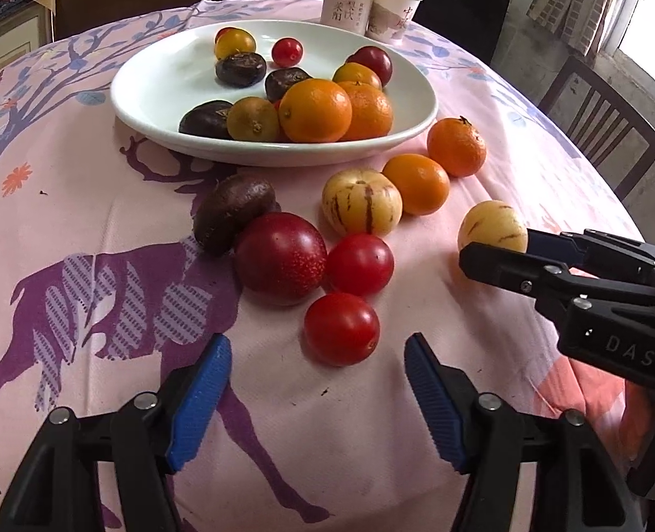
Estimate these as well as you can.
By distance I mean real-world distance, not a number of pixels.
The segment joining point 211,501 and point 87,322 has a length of 0.097m.
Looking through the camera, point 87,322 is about 0.115m away.
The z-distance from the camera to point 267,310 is 0.137m.
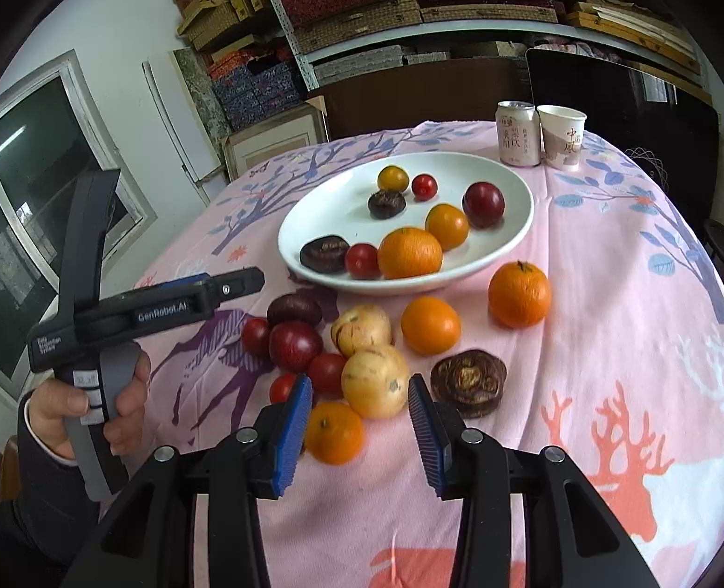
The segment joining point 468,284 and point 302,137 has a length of 1.235m.
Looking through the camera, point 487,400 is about 0.133m away.
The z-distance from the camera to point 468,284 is 0.214m.
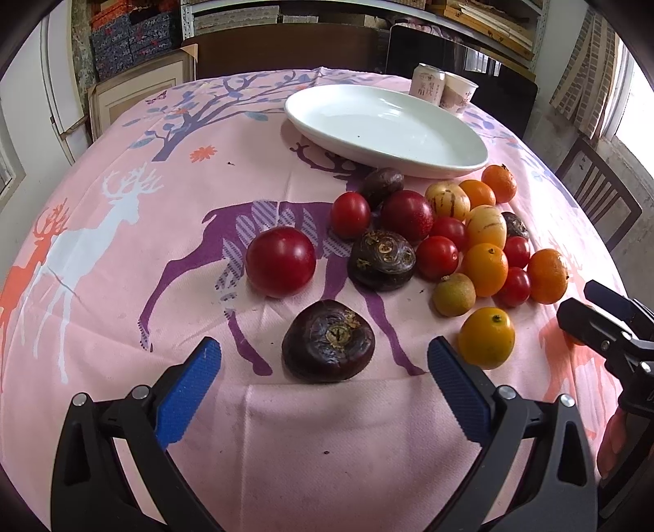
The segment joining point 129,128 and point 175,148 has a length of 0.200m.
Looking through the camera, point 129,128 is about 0.294m away.
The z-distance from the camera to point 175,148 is 0.245m.
